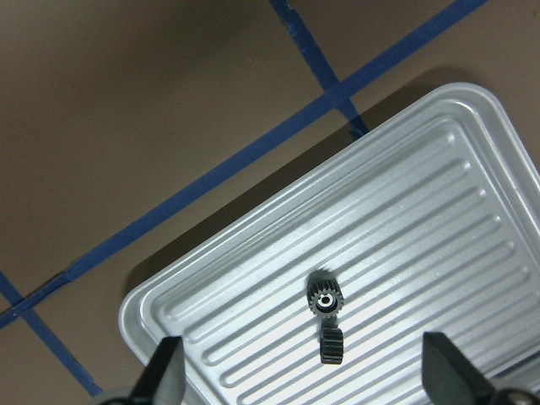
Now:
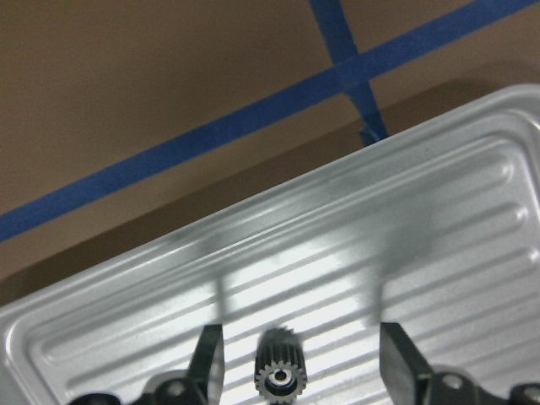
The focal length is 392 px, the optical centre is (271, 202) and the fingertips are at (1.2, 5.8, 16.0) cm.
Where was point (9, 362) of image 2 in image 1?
[144, 324]
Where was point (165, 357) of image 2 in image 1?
[247, 302]
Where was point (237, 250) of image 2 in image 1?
[283, 222]
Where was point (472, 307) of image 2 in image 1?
[446, 233]
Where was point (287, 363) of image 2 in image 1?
[328, 289]
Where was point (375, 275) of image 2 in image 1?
[377, 223]
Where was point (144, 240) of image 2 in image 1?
[222, 227]
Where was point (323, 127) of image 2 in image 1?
[325, 133]
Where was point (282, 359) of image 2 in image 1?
[325, 287]
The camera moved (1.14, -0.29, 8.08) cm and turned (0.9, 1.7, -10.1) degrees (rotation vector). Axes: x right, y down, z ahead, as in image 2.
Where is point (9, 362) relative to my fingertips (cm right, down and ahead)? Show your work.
Same point in image 1: (144, 324)
Lens distortion: small
Corrected for the turn = (144, 324) rotated by (-0.9, -1.7, 10.1) degrees = (110, 307)
Parallax in x = 110 - 9 = 101 px
Pixels from centre = 110 - 271 = -161 px
Depth = (focal length * move right - pixels from centre * move ahead) / parallax = (392 * 1.14 - (-161) * 8.08) / 101 = (446.88 - (-1300.88)) / 101 = 1747.76 / 101 = 17.3 cm
Right of the camera = (x - centre x) * depth / focal length = (9 - 271) * 17.3 / 392 = -11.6 cm
Down from the camera = (y - centre y) * depth / focal length = (362 - 202) * 17.3 / 392 = 7.1 cm
Offset = (right, down, depth) - fingertips = (-11.6, 7.1, 17.3) - (1.2, 5.8, 16.0) = (-12.8, 1.3, 1.3) cm
Between the fingers? no
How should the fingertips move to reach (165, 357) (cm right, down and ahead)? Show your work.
Same point in image 1: (247, 302)
Lens distortion: small
Corrected for the turn = (247, 302) rotated by (-0.9, -1.7, 10.1) degrees = (217, 302)
Parallax in y = 302 - 357 = -55 px
Pixels from centre = 302 - 202 = 100 px
Depth = (focal length * move down - pixels from centre * move ahead) / parallax = (392 * (-0.29) - 100 * 8.08) / (-55) = (-113.68 - 808) / (-55) = -921.68 / (-55) = 16.8 cm
Right of the camera = (x - centre x) * depth / focal length = (165 - 271) * 16.8 / 392 = -4.5 cm
Down from the camera = (y - centre y) * depth / focal length = (357 - 202) * 16.8 / 392 = 6.6 cm
Offset = (right, down, depth) - fingertips = (-4.5, 6.6, 16.8) - (1.2, 5.8, 16.0) = (-5.7, 0.8, 0.8) cm
Between the fingers? no
